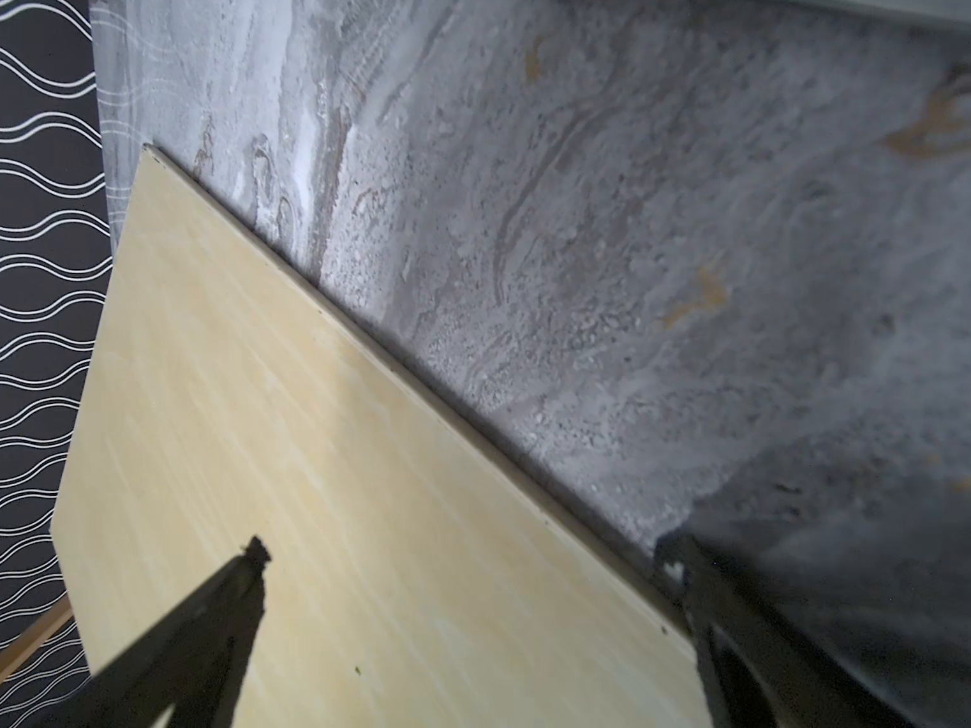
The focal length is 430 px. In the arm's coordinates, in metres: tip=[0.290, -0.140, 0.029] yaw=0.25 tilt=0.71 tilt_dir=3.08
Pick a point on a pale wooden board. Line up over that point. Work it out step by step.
Pale wooden board: at (252, 423)
Going straight down, the gripper lands at: (528, 528)
Gap right in the image ≈ -0.139 m
Gap up in the image ≈ -0.012 m (as if seen from straight overhead; perspective puts the point's pixel above the landing spot)
Image right, in the arm's axes = (cos(yaw), sin(yaw)) = (cos(0.25), sin(0.25)) = (0.969, 0.247)
Image up, in the arm's axes = (-sin(yaw), cos(yaw)) = (-0.247, 0.969)
Move = gap right · image right + gap up · image up = -0.139 · (0.969, 0.247) + (-0.012) · (-0.247, 0.969) = (-0.132, -0.046) m
Goal = tip + move = (0.290, -0.140) + (-0.132, -0.046) = (0.158, -0.186) m
Distance to move = √((-0.132)² + (-0.046)²) = 0.140 m
Already lined up (within 0.02 m)? 0.140 ≥ 0.02, so no
